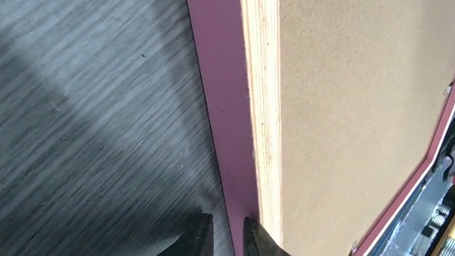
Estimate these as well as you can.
Left or right: which way must the jaws travel to line up with the pink strip @ 367,243?
Right

Would the hand remain short of the pink strip @ 367,243 following a 20 cm forward move along its axis?
No

